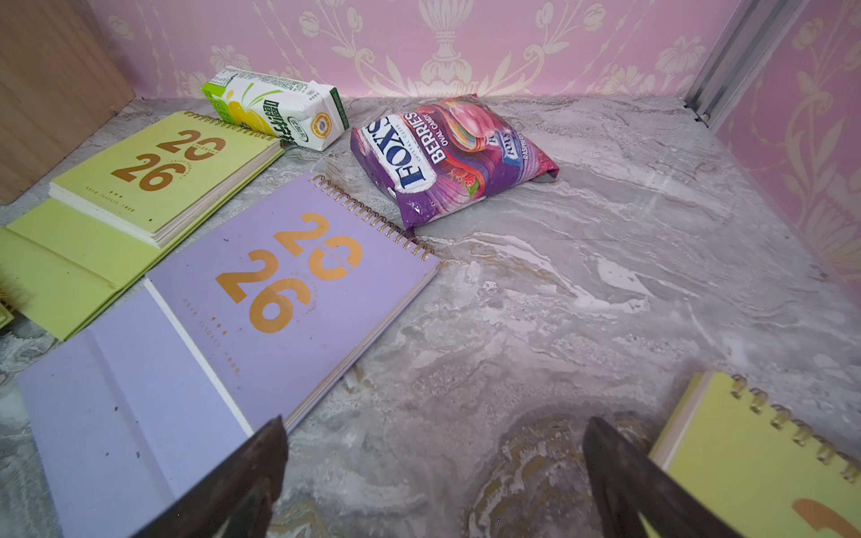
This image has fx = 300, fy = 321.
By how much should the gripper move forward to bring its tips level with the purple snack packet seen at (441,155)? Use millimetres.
The forward offset of the purple snack packet seen at (441,155) from the gripper's fingertips along the gripper's axis is 189 mm.
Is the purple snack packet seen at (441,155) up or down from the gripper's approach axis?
In the gripper frame, pointing straight at the purple snack packet seen at (441,155) requires the gripper to move up.
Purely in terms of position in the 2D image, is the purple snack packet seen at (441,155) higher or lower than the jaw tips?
In the 2D image, the purple snack packet seen at (441,155) appears higher than the jaw tips.
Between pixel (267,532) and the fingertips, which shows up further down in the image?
Pixel (267,532) is further down in the image.
